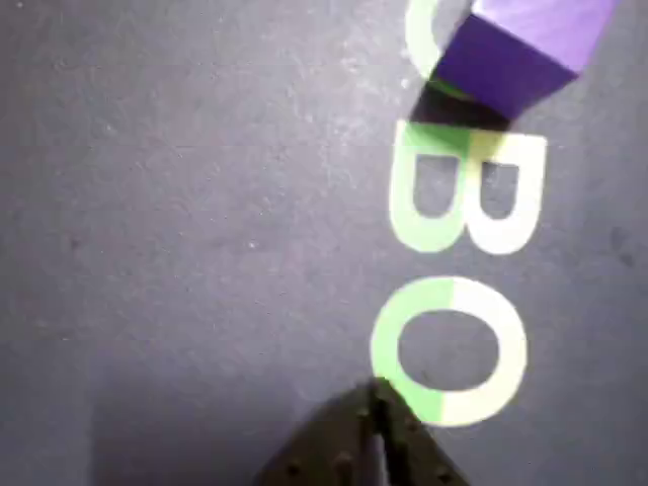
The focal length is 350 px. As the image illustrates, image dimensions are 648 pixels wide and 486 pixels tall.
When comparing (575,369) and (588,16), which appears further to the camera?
(575,369)

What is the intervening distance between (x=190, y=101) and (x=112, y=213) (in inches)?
1.45

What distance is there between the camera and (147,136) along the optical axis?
0.095 m

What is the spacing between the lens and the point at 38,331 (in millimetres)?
95

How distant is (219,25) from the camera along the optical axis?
0.313ft

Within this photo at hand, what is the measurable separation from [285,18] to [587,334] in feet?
0.401

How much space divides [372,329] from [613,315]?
0.227 feet

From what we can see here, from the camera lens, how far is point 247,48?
96 millimetres

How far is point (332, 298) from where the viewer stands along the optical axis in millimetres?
98

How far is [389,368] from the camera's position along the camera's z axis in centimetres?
9.9

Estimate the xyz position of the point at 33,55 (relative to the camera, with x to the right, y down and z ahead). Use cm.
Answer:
(-7.9, -5.3, 9.4)

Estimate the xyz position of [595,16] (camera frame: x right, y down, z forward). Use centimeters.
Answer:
(5.8, -4.9, 7.2)

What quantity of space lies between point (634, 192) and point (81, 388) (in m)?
0.164

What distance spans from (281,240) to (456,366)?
6.0 cm

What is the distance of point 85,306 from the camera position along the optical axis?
96mm

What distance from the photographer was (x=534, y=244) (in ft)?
0.325

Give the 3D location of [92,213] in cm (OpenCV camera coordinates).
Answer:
(-6.2, -0.9, 9.5)

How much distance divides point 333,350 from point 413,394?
2.6 centimetres

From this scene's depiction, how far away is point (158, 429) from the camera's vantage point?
0.318ft
